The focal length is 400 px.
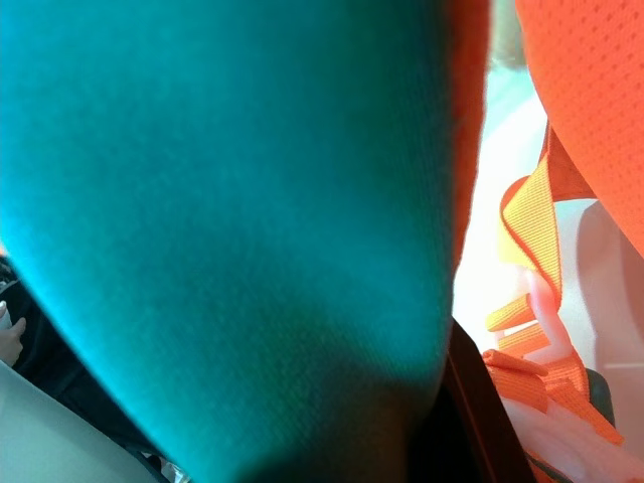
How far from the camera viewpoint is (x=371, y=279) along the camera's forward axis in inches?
2.17

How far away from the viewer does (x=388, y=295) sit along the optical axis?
5.6 centimetres

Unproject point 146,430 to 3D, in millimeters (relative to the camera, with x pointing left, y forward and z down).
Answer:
(24, 56, 27)

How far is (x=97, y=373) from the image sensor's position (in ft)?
0.180

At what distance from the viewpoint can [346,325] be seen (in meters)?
0.055

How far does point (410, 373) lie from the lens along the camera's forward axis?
0.195 feet

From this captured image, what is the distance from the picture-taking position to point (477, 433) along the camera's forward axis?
5.7 centimetres

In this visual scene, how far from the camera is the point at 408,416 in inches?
2.43

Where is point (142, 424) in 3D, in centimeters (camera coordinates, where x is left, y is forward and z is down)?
(2.5, 5.6, 2.6)

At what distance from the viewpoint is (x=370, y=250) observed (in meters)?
0.054

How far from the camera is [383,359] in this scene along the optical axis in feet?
0.190
